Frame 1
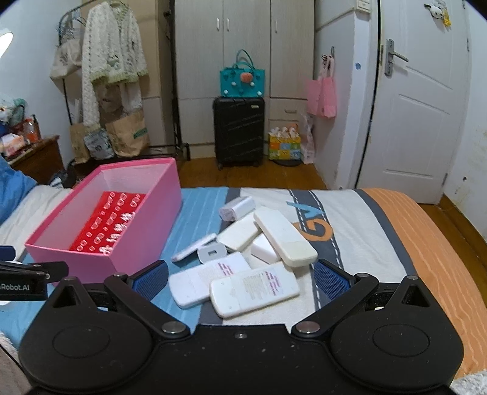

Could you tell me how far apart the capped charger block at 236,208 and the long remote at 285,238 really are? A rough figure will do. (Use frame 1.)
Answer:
Somewhere around 126 millimeters.
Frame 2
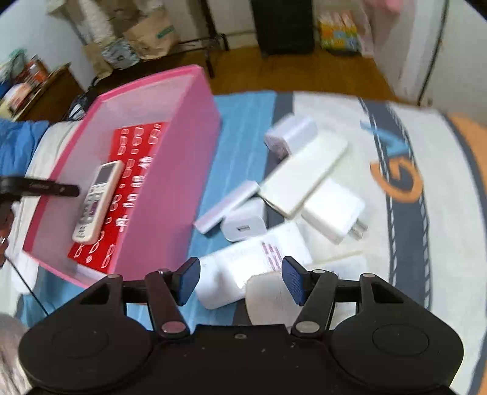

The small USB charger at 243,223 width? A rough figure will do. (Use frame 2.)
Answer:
Just about 48 millimeters.
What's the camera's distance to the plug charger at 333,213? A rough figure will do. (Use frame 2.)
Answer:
About 216 millimeters.
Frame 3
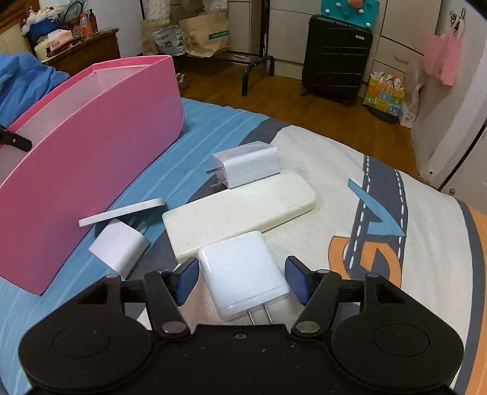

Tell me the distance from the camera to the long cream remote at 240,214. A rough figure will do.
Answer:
192 millimeters from the camera.
